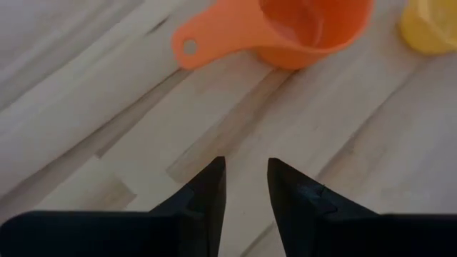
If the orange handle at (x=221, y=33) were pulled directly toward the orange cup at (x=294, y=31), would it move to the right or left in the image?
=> right
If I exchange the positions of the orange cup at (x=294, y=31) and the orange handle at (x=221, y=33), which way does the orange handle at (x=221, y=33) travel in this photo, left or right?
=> right
